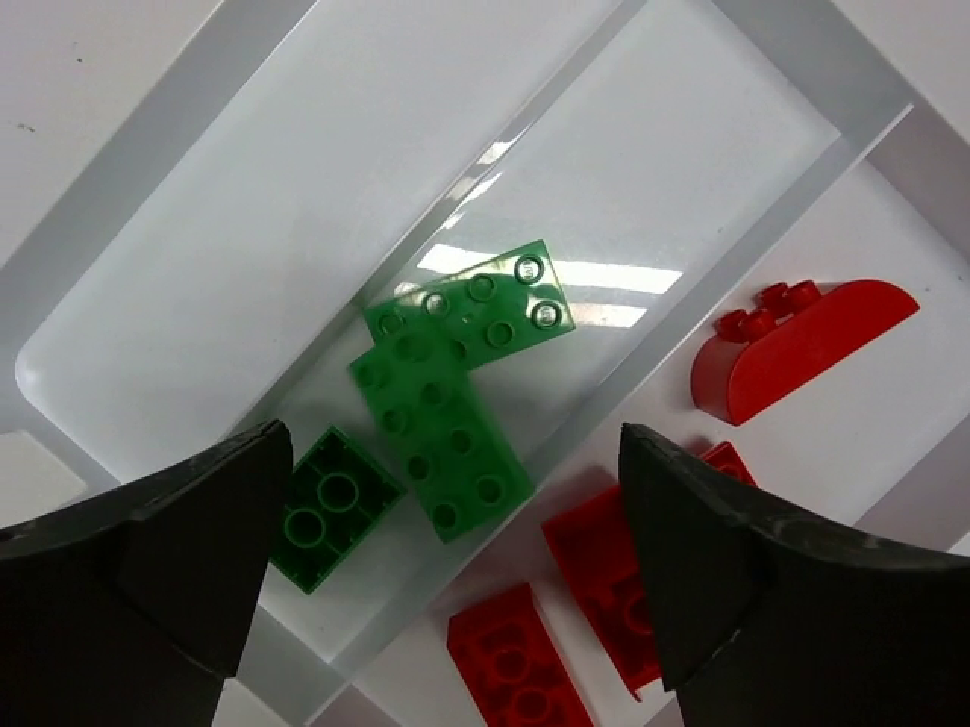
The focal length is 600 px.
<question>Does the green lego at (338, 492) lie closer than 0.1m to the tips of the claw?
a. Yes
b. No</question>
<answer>a</answer>
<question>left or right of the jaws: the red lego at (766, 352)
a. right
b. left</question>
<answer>a</answer>
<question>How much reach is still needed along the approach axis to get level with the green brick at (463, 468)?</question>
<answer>1.0cm</answer>
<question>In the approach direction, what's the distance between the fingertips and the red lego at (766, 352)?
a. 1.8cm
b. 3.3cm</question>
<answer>b</answer>
